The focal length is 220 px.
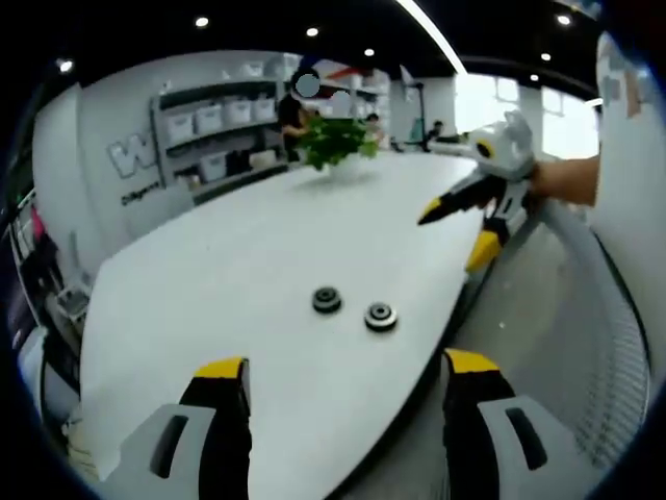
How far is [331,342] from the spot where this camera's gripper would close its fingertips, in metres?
0.161

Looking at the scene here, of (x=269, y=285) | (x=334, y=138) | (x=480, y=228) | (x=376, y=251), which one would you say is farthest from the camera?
(x=334, y=138)

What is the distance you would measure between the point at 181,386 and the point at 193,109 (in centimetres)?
274.9

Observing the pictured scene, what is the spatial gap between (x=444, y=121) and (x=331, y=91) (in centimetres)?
268.9

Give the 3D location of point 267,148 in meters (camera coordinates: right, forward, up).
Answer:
(-0.927, 2.486, 1.374)

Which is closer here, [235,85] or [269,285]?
[269,285]

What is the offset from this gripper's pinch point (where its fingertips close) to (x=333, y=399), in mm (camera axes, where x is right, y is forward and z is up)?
(-11, 86, -95)

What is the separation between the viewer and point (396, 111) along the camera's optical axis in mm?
4019

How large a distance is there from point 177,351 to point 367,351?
290 mm

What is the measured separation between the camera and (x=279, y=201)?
0.795 metres

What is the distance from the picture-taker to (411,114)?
3870 mm

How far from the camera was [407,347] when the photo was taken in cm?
24.7

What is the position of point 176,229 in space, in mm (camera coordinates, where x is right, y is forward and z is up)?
(-683, 732, 110)

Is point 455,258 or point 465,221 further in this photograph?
point 465,221

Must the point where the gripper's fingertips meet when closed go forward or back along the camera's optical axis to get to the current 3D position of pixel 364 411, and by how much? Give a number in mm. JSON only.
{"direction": "forward", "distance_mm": 70}

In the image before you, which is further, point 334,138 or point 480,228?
point 334,138

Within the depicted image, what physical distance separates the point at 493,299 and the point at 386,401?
213 mm

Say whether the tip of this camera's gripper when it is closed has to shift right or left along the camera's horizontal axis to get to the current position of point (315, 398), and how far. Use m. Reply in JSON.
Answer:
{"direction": "left", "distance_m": 0.030}

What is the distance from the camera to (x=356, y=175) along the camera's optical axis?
3.092ft

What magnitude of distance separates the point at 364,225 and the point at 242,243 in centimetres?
31.4

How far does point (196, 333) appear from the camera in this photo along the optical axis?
285 millimetres

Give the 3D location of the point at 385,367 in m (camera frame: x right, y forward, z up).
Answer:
(0.052, 0.229, -0.128)

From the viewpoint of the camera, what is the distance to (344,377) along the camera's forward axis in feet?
0.733

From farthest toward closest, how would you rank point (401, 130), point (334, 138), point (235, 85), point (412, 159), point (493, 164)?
point (401, 130) > point (235, 85) > point (412, 159) > point (334, 138) > point (493, 164)

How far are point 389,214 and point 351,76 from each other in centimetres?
337.9

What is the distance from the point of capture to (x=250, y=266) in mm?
436

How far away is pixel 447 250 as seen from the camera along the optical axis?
1.353ft
